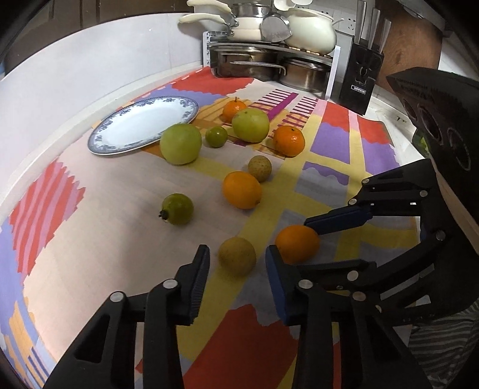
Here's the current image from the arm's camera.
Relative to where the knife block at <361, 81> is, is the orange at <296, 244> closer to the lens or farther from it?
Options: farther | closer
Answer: closer
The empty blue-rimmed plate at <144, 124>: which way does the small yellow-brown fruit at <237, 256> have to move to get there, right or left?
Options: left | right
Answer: left
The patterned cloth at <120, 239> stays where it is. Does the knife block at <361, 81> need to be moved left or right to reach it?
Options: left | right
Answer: left
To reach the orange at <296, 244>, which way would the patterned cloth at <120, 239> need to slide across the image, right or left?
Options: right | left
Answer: right
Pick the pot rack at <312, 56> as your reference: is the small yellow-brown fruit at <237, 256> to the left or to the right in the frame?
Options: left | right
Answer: left
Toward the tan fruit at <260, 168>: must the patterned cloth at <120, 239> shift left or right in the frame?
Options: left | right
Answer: right
